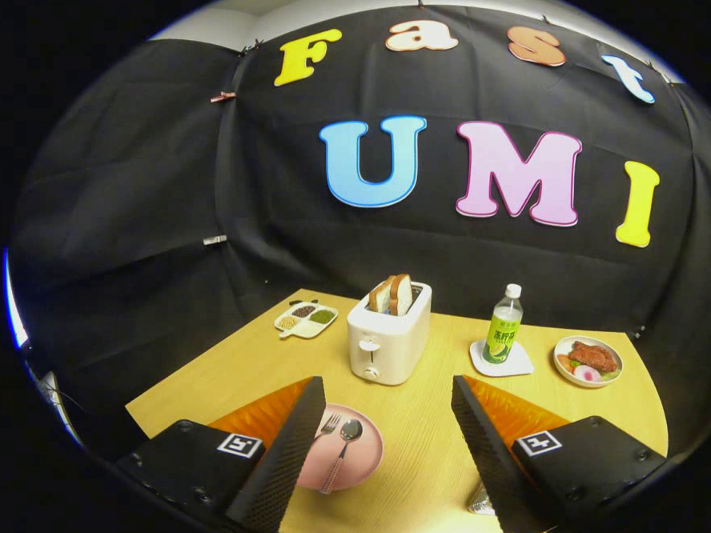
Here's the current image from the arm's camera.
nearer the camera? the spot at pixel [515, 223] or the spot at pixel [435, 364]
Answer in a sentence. Pretty sure it's the spot at pixel [435, 364].
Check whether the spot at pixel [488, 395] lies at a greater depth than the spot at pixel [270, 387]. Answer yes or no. no
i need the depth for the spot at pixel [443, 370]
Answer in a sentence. That's 51.3 centimetres.
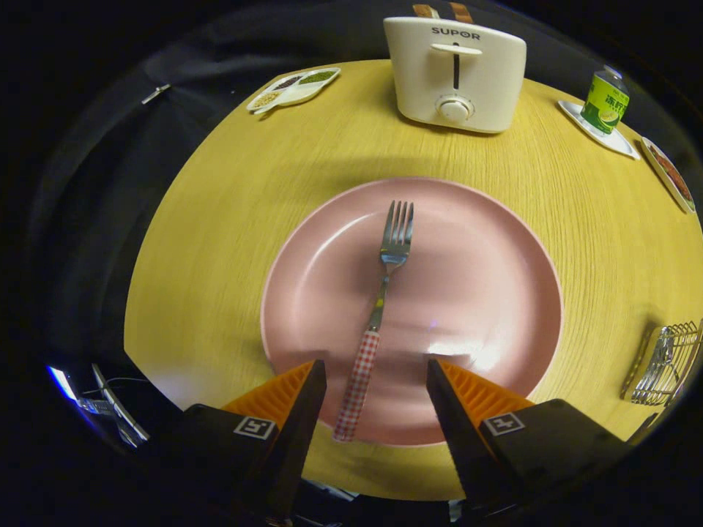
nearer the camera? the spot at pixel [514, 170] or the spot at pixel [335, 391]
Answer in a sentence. Pretty sure it's the spot at pixel [335, 391].
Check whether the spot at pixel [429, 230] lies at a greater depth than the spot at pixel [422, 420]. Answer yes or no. yes
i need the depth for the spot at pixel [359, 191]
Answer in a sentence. That's 17.5 centimetres.
